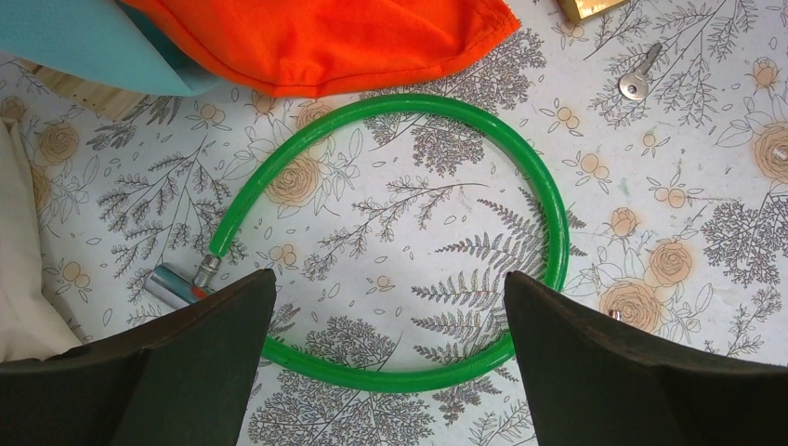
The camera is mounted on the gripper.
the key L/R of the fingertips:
Right
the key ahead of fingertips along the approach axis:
6.4 inches
